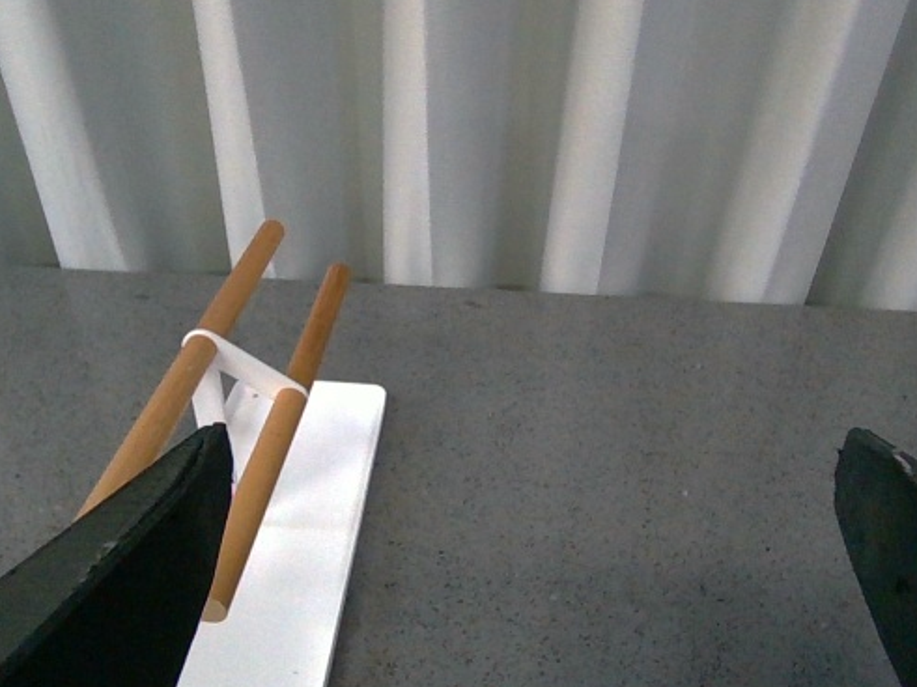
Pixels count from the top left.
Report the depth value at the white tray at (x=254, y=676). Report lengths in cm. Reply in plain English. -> Approximately 35.7 centimeters.
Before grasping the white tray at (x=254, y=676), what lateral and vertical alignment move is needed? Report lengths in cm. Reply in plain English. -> Translate 10.7 centimeters to the left and 26.6 centimeters down.
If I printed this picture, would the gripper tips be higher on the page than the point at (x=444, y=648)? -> Yes.
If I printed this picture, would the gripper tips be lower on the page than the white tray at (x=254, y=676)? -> No.
